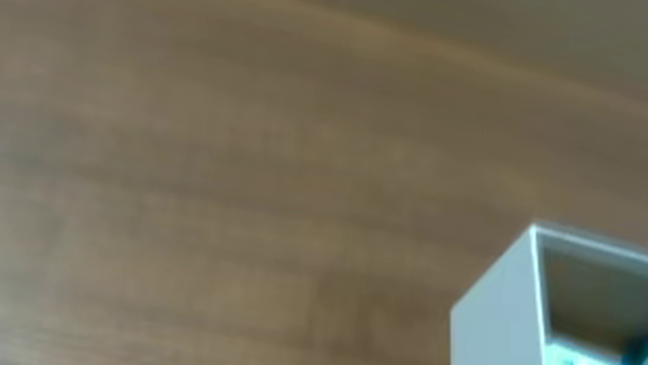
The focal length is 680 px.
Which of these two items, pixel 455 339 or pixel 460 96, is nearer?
pixel 455 339

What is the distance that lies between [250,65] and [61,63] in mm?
137

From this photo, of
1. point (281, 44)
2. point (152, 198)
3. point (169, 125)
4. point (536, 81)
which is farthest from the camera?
point (536, 81)

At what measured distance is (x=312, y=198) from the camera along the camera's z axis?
1.524ft

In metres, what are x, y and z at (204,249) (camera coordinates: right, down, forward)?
(-0.074, 0.042, 0.417)

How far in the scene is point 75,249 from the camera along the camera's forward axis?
39.3cm

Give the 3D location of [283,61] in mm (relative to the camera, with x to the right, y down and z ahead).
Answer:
(-32, -95, 538)

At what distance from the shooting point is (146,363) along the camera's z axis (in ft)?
1.193

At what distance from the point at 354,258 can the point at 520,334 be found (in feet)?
0.433

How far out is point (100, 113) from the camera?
0.459 metres

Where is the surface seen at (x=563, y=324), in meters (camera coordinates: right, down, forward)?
(0.160, 0.095, 0.447)

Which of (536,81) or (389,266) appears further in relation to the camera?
(536,81)

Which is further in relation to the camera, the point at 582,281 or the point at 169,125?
the point at 169,125

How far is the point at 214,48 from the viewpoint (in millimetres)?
526

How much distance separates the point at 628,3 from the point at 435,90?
18.7 cm

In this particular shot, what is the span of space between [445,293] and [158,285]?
18.6 centimetres

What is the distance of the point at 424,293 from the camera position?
0.442 m

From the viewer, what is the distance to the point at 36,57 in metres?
0.474

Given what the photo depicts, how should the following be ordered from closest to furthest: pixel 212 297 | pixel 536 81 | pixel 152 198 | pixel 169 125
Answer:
pixel 212 297
pixel 152 198
pixel 169 125
pixel 536 81

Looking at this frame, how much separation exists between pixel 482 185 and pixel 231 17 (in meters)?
0.240

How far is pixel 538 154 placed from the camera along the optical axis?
1.811 feet

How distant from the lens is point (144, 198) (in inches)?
16.85

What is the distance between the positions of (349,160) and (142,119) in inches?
5.87
